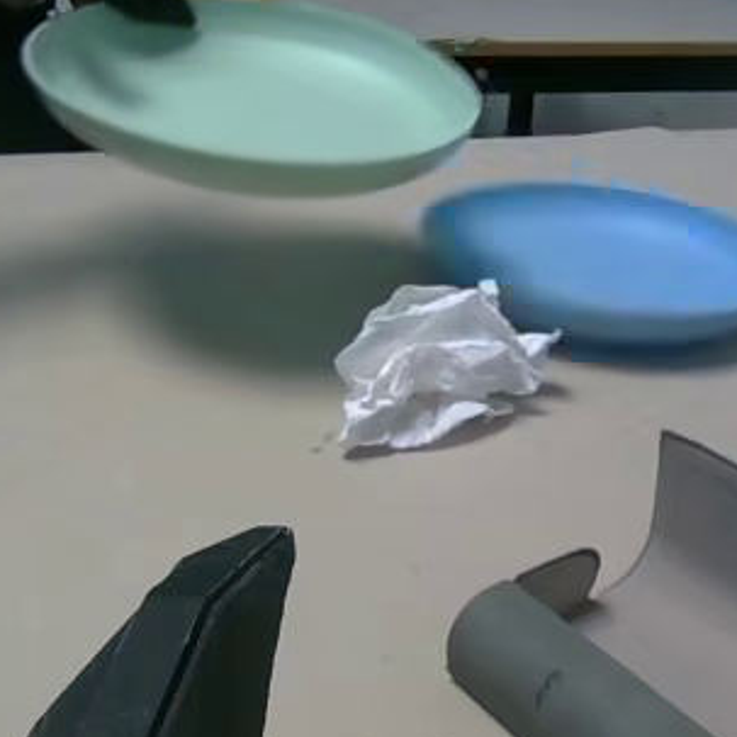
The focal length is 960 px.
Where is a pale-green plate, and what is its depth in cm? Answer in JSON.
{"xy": [290, 96], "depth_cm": 45.8}
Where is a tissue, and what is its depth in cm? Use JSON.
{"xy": [436, 358], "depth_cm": 36.1}
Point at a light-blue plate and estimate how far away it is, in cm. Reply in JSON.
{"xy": [609, 266], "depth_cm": 52.2}
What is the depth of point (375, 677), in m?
0.261
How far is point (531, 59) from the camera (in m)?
1.247
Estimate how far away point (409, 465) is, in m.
0.351
